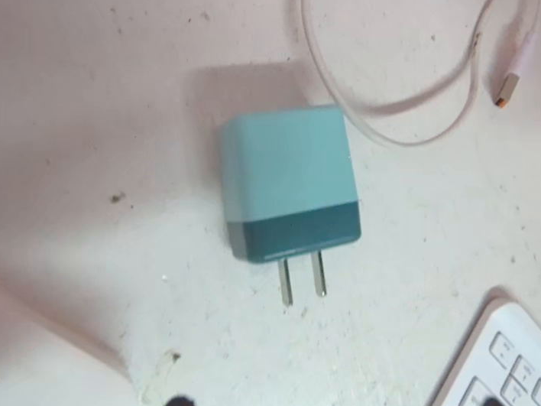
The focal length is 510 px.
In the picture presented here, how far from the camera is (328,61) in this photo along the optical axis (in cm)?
19.7

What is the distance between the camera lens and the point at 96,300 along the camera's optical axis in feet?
0.557

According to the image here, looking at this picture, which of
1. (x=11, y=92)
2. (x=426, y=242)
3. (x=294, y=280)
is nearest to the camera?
(x=11, y=92)

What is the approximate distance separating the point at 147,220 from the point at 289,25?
8.5 cm

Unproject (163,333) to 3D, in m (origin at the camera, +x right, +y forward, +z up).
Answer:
(-0.033, 0.177, -0.038)

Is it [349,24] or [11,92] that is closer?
[11,92]

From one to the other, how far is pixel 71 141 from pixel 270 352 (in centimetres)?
9.5

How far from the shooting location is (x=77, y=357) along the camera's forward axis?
0.145 metres

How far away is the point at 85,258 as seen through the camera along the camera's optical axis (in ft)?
0.553

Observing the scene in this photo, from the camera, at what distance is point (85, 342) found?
169mm

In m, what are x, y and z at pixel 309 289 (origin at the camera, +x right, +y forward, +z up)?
(0.016, 0.195, -0.029)

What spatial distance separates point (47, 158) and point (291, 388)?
110 mm

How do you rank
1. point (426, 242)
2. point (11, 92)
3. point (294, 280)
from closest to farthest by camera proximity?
point (11, 92) < point (294, 280) < point (426, 242)

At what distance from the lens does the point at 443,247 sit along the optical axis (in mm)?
216

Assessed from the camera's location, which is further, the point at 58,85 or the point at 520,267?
the point at 520,267

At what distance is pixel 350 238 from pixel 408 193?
0.052m

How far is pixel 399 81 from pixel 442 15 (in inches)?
1.53

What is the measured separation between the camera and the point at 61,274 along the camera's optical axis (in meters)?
0.166

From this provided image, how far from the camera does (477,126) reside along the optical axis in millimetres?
222

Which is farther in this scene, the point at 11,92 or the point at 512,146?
the point at 512,146

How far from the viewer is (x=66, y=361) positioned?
144mm

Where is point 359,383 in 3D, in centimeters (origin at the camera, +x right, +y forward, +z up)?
(3.5, 20.2, -6.3)
